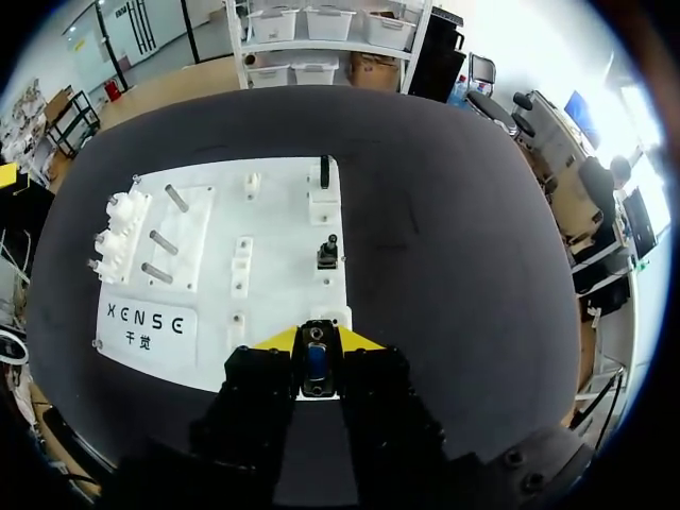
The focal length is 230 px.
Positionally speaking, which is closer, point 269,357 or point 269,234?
point 269,357

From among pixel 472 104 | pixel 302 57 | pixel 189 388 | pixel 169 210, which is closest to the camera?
pixel 189 388

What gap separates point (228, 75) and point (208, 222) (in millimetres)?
2212

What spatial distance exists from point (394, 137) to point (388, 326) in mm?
260

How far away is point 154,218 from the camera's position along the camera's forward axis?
0.688 ft

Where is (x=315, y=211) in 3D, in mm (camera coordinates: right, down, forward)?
(-12, -35, 212)

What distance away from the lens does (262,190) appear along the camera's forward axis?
0.231 metres

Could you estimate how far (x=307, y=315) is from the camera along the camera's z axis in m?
0.186

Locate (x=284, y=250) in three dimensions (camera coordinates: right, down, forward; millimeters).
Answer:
(-40, 2, 207)

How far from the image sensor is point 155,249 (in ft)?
0.627

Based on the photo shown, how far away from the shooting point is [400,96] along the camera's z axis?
354mm

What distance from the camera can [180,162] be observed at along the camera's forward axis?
0.254 m

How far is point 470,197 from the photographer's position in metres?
0.262

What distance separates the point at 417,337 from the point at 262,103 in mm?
402

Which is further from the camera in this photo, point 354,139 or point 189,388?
point 354,139

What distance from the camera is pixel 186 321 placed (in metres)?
0.171

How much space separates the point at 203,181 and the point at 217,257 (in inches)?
4.15

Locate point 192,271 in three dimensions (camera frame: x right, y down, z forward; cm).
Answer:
(-12.8, 2.2, 18.6)

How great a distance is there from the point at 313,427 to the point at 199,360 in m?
0.117

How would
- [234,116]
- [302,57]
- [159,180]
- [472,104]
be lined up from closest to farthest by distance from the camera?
[159,180] < [234,116] < [472,104] < [302,57]

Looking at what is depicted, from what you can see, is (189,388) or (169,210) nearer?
(189,388)

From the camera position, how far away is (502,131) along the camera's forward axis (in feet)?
1.203

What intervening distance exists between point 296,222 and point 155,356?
200 millimetres
